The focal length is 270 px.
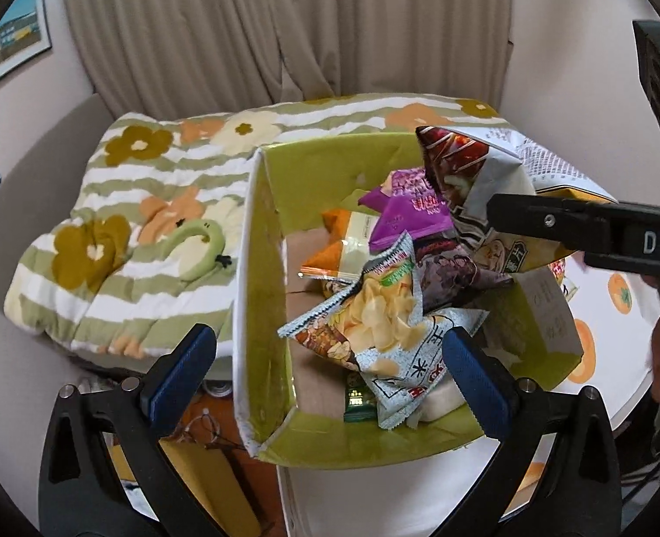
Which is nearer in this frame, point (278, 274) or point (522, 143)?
point (522, 143)

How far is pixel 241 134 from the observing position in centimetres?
86.2

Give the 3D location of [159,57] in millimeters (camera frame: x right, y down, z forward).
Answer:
(-807, -967, 771)

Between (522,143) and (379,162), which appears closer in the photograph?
(522,143)

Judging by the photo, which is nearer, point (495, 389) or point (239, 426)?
point (495, 389)

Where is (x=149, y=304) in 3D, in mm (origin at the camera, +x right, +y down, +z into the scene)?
(-407, 87, 506)

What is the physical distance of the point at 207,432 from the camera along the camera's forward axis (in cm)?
79.1

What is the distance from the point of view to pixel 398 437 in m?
0.154

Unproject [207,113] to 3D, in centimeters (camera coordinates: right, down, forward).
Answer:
(-63.6, -78.7, 112.0)

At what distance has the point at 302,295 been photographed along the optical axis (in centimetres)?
30.9

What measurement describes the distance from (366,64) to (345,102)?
280 mm

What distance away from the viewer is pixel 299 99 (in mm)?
1087

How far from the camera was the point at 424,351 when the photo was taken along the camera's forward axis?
0.520ft

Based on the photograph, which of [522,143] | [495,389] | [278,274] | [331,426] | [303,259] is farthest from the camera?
[303,259]

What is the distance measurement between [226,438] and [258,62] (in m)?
1.532

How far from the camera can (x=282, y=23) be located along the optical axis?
29.76 inches

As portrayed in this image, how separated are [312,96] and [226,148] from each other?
1.784 ft

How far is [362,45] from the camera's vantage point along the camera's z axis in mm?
898

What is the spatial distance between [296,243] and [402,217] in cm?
15.0

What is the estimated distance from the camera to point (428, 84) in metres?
1.102

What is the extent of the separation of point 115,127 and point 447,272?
131.8cm

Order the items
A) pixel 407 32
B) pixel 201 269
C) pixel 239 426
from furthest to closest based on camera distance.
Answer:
pixel 407 32
pixel 201 269
pixel 239 426

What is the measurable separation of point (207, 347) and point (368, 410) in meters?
0.177
